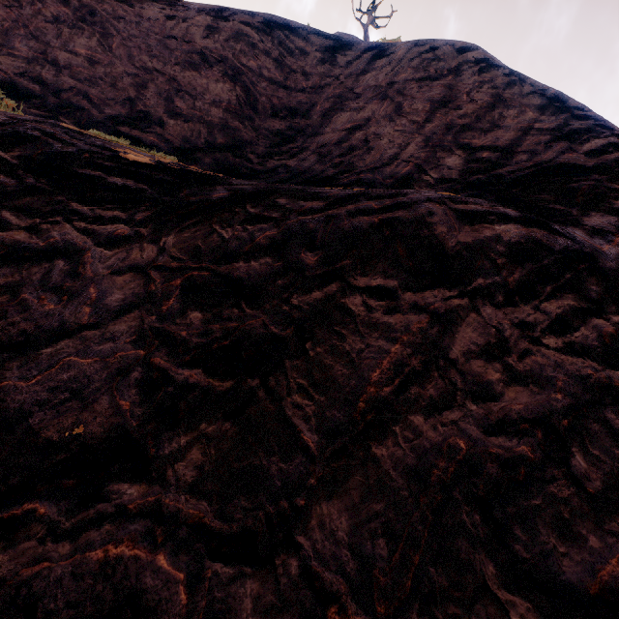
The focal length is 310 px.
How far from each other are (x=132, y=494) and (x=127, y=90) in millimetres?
8594

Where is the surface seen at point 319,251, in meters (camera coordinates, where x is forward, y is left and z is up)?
(2.96, -0.10, 0.55)

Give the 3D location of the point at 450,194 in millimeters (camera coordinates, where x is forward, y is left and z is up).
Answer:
(3516, -1599, 1302)

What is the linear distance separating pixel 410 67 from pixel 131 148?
22.3 feet

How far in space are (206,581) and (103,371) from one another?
1.38 metres

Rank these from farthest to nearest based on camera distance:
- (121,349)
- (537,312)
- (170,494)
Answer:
(537,312) > (121,349) > (170,494)

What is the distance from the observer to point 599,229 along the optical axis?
130 inches

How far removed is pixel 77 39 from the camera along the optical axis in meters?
7.10

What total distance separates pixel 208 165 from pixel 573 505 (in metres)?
7.35

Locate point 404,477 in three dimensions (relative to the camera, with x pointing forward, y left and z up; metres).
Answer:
(1.76, -0.54, -0.95)

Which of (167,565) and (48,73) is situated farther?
(48,73)

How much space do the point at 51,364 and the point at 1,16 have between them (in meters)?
9.31

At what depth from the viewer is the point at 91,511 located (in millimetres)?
1557

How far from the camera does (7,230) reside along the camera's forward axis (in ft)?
9.14

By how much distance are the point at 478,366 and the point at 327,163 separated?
5668 millimetres

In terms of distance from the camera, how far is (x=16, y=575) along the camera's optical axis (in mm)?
1357

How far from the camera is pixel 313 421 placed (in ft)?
6.48

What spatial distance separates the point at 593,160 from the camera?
15.6 feet

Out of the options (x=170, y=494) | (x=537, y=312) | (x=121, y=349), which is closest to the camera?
(x=170, y=494)

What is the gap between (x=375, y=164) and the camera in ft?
19.6

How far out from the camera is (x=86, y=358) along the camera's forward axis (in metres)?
2.11

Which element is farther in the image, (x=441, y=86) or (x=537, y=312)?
(x=441, y=86)

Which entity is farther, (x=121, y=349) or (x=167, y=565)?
(x=121, y=349)
